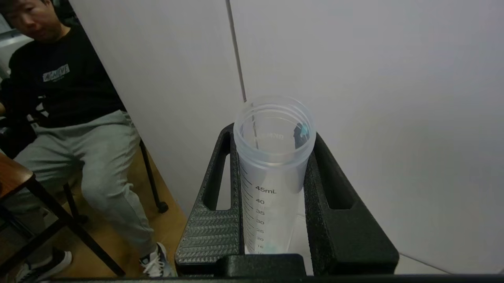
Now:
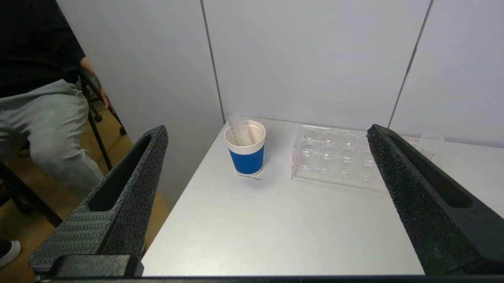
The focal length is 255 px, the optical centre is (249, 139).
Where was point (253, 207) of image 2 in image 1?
out of view
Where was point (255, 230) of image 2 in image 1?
out of view
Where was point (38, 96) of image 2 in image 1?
[97, 126]
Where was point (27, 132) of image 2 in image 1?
[83, 162]
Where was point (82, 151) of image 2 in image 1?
[127, 186]
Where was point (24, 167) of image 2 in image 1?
hidden
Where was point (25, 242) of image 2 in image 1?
[75, 253]
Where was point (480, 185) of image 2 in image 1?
out of view
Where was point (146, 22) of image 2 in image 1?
[186, 98]
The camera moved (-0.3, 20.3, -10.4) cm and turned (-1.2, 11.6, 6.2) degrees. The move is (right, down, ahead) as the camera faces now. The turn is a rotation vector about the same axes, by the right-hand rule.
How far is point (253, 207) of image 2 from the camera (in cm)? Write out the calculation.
In image 1: out of view, so can't triangulate
Depth by eye: about 47.7 cm
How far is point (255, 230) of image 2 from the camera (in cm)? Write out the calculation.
In image 1: out of view, so can't triangulate
Depth by eye: about 44.0 cm
